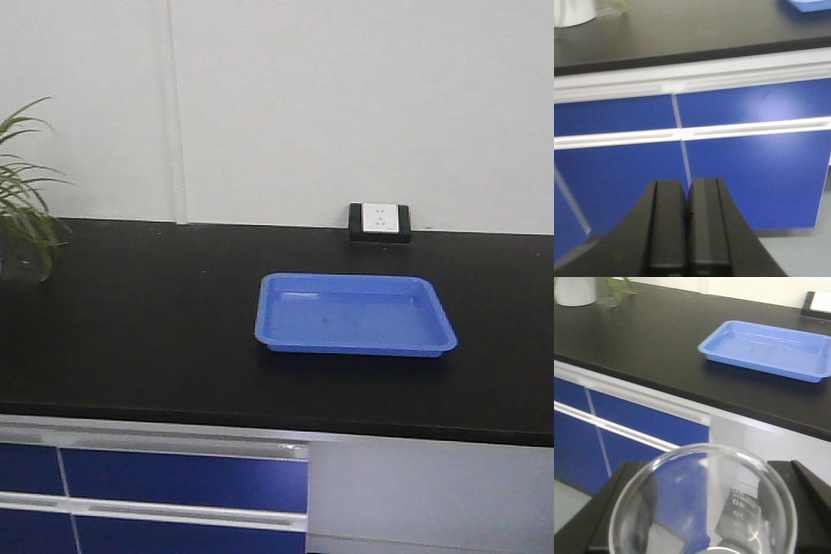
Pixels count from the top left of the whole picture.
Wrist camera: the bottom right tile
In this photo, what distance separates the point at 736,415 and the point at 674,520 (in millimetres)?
497

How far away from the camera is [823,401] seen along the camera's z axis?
0.59 meters

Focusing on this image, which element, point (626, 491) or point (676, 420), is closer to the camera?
point (626, 491)

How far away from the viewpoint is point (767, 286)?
1.12m

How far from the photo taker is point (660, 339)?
33.24 inches

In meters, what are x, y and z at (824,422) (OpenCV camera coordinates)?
(0.255, 0.013, 0.540)

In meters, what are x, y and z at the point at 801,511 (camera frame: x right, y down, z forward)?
(0.035, 0.030, 0.091)

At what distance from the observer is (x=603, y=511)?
0.09 m

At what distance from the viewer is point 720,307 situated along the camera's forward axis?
108.2 centimetres

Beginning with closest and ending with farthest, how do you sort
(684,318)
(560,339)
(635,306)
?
(560,339) < (684,318) < (635,306)

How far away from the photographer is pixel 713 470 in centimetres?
11.3

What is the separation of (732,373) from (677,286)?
79.6 centimetres

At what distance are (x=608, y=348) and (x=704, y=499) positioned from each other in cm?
75.8

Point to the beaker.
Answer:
(704,507)

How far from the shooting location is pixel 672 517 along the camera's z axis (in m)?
0.12

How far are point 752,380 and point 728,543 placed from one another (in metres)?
0.58

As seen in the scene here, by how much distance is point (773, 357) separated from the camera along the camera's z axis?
2.473ft

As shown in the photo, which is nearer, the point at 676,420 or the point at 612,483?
the point at 612,483
